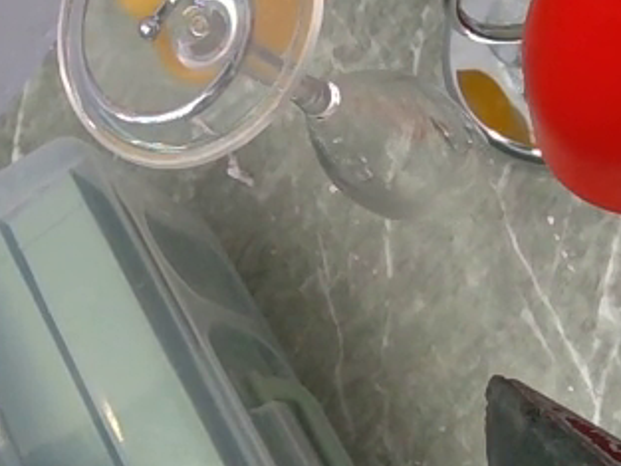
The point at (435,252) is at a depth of 53 cm.
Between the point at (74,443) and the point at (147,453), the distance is 4 cm.
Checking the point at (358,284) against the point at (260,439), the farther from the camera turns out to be the point at (358,284).
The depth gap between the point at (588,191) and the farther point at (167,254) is 16 cm.
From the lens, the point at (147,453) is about 39 cm away.
